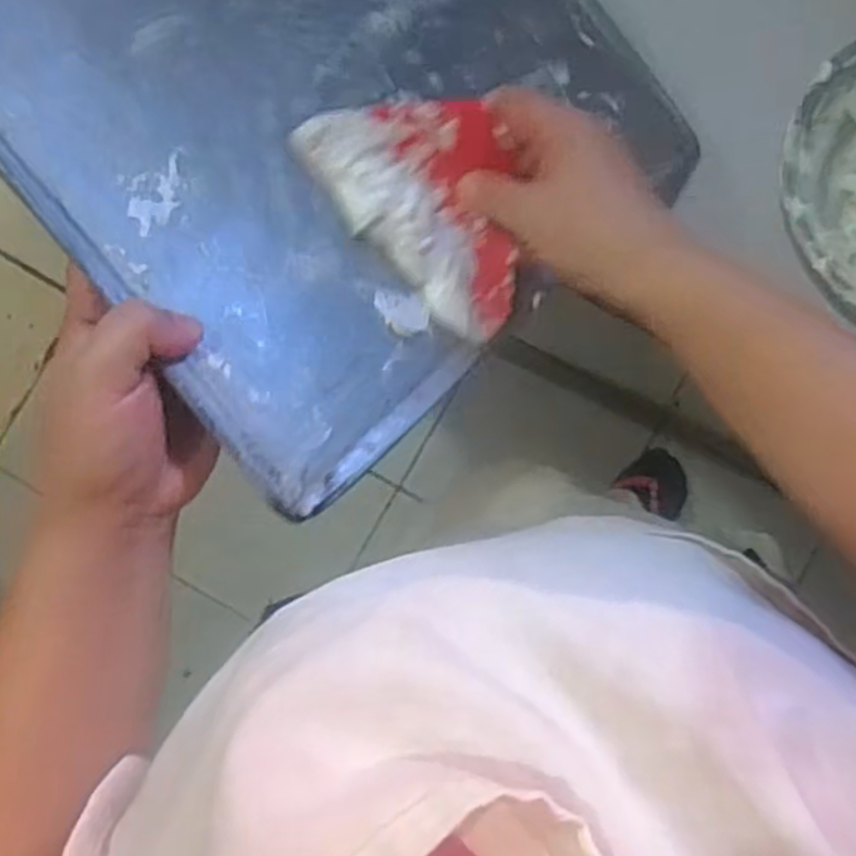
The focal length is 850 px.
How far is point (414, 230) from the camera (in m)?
0.437
